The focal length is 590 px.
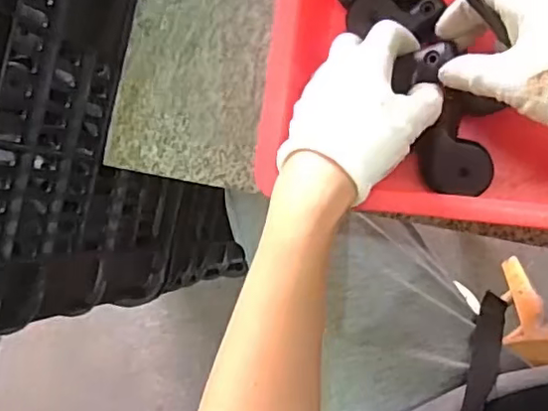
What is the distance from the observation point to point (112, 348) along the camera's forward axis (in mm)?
1311

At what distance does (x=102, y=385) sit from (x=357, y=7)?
3.657 feet

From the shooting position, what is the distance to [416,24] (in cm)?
40.6

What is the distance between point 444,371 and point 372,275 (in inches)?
3.95

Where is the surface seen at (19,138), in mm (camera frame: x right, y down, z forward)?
(-170, -47, 438)

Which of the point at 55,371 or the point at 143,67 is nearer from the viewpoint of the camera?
the point at 143,67

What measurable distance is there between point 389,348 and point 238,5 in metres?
0.308

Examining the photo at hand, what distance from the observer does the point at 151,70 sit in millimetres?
489

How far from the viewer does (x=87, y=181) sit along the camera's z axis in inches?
20.32

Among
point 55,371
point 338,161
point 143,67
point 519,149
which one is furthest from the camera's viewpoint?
point 55,371

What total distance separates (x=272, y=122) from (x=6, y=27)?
0.177m

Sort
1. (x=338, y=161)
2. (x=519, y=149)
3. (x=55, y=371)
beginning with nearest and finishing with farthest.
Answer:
1. (x=338, y=161)
2. (x=519, y=149)
3. (x=55, y=371)

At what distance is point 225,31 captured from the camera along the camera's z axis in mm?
472

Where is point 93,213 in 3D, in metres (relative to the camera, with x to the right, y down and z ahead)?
(-0.148, 0.006, 0.537)

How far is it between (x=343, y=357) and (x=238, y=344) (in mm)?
206

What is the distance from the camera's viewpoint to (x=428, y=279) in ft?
1.735

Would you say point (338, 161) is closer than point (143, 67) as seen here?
Yes

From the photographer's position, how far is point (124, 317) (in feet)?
4.273

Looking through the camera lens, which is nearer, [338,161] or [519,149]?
[338,161]

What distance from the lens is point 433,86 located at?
0.359 metres

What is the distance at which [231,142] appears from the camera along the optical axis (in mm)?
468

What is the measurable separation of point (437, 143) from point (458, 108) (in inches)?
1.10

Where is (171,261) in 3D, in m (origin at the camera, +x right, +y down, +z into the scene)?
(-0.105, 0.059, 0.673)
